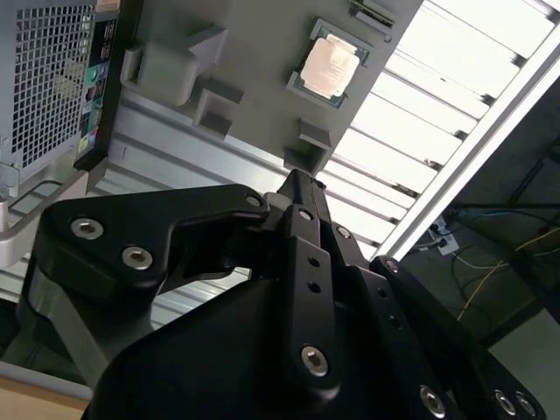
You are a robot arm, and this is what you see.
The cpu at <332, 69> lies at roughly 306 mm from the camera.
The distance separating the cpu at <332, 69> and the point at <296, 186> is roughly 198 mm.
From the point at <118, 325> to the point at <25, 306> it is 29 mm.
The point at <118, 325> appears at a camera distance of 68 mm.
Looking through the camera, the point at <510, 331> is about 1669 mm away.
The camera sees the point at <317, 143> at a depth of 319 mm.
Between the point at <83, 336> and the point at <384, 82>, the lens is nearest to the point at <83, 336>.
The camera is separated from the point at <296, 186> by 149 mm.
